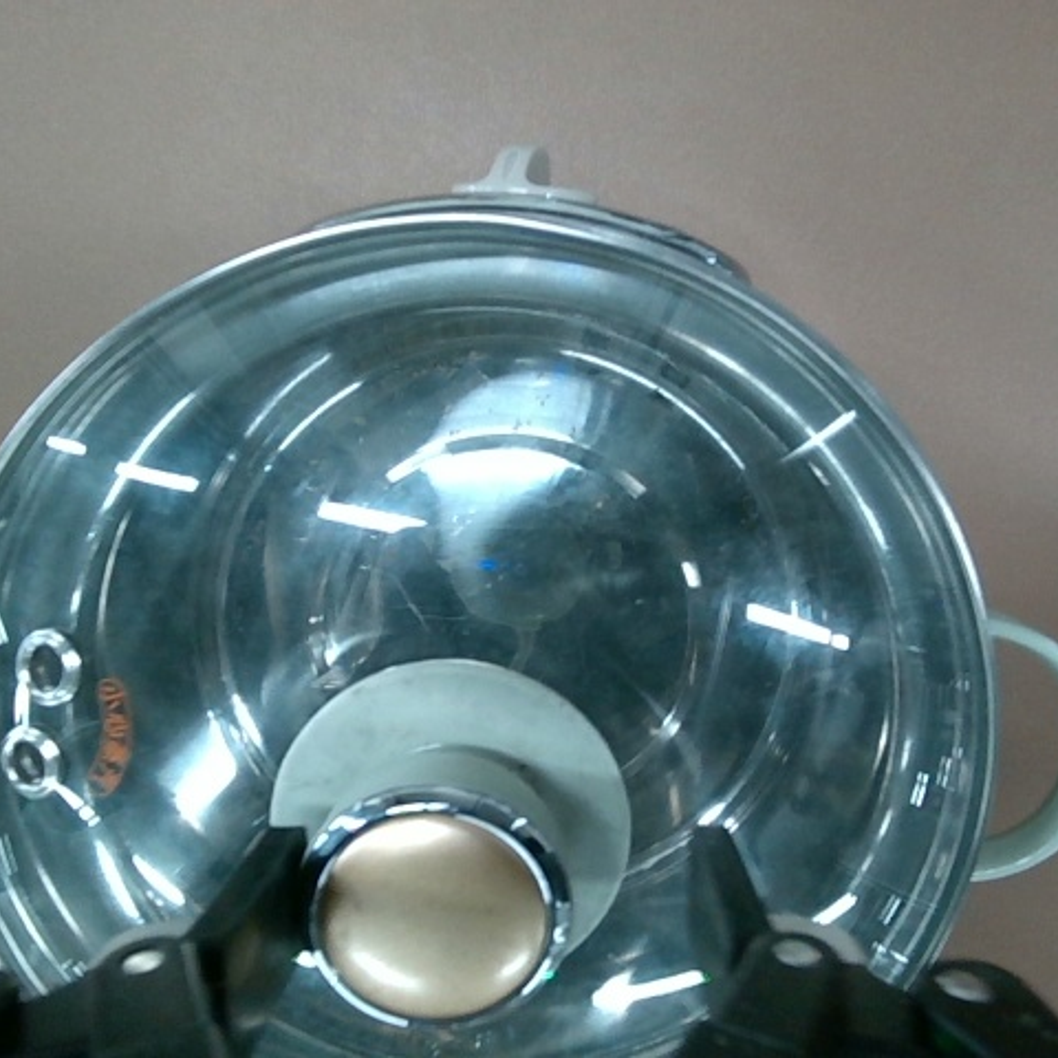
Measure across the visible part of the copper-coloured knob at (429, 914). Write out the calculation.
Physical span ≈ 3.9 cm
Edges: (316, 901), (552, 930)
Span in pixels = √((552 − 316)² + (930 − 901)²) = 238 px
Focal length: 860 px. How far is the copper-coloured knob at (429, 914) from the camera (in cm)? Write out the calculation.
Distance from the camera = focal length × physical span / span in pixels = 860 × 3.9 / 238 = 14.1 cm
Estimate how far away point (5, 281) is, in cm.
30.8
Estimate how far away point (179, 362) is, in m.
0.184
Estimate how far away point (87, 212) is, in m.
0.303
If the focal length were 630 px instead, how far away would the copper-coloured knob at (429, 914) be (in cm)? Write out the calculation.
Distance from the camera = focal length × physical span / span in pixels = 630 × 3.9 / 238 = 10.3 cm
